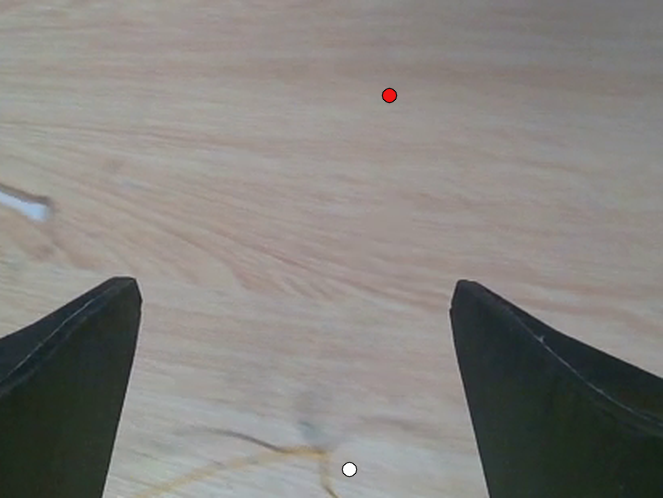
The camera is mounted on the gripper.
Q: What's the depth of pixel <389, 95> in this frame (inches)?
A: 9.8 inches
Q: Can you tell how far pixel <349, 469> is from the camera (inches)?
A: 10.4 inches
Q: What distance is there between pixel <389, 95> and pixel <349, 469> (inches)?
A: 6.1 inches
